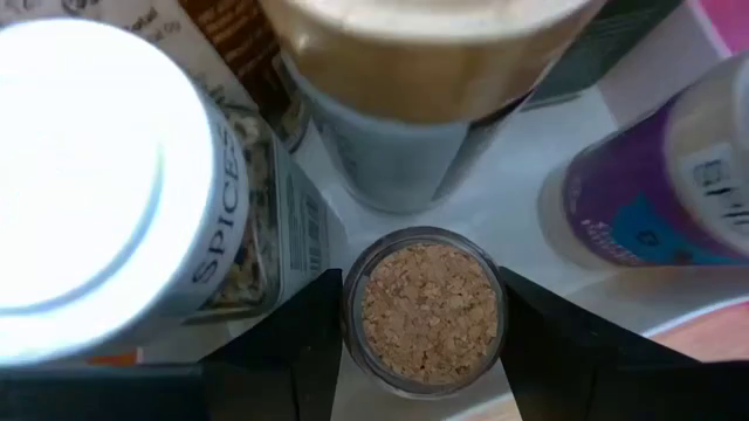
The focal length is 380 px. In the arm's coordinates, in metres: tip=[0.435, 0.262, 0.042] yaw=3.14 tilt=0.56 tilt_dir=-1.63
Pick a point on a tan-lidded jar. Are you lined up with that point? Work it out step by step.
Tan-lidded jar: at (433, 47)
Where the gripper would land: (412, 280)
Offset right in the image ≈ -0.005 m (measured parallel to the ground, though from here the point appears right of the landing spot)
Offset up in the image ≈ 0.026 m
Image right, in the arm's axes = (cos(yaw), sin(yaw)) = (cos(3.14), sin(3.14)) = (-1.000, 0.002)
Image up, in the arm's axes = (-sin(yaw), cos(yaw)) = (-0.002, -1.000)
Move = offset right × image right + offset up × image up = -0.005 × (-1.000, 0.002) + 0.026 × (-0.002, -1.000) = (0.005, -0.026) m
New position = tip + move = (0.435, 0.262) + (0.005, -0.026) = (0.440, 0.236) m
Length of the move = √(0.005² + (-0.026)²) = 0.026 m
Lined up (within 0.02 m)? 0.026 ≥ 0.02, so no
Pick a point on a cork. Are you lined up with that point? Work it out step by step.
Cork: at (428, 313)
Where the gripper would land: (412, 280)
Offset right in the image ≈ 0.000 m
Offset up in the image ≈ -0.008 m
Image right, in the arm's axes = (cos(yaw), sin(yaw)) = (cos(3.14), sin(3.14)) = (-1.000, 0.002)
Image up, in the arm's axes = (-sin(yaw), cos(yaw)) = (-0.002, -1.000)
Move = offset right × image right + offset up × image up = 0.000 × (-1.000, 0.002) + (-0.008) × (-0.002, -1.000) = (0.000, 0.008) m
New position = tip + move = (0.435, 0.262) + (0.000, 0.008) = (0.435, 0.270) m
Length of the move = √(0.000² + 0.008²) = 0.008 m
Lined up (within 0.02 m)? 0.008 < 0.02, so yes
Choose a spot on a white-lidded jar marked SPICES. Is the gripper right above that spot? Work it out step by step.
White-lidded jar marked SPICES: at (81, 176)
Where the gripper would land: (412, 280)
Offset right in the image ≈ -0.050 m
Offset up in the image ≈ 0.011 m
Image right, in the arm's axes = (cos(yaw), sin(yaw)) = (cos(3.14), sin(3.14)) = (-1.000, 0.002)
Image up, in the arm's axes = (-sin(yaw), cos(yaw)) = (-0.002, -1.000)
Move = offset right × image right + offset up × image up = -0.050 × (-1.000, 0.002) + 0.011 × (-0.002, -1.000) = (0.050, -0.011) m
New position = tip + move = (0.435, 0.262) + (0.050, -0.011) = (0.485, 0.251) m
Length of the move = √(0.050² + (-0.011)²) = 0.051 m
Lined up (within 0.02 m)? 0.051 ≥ 0.02, so no
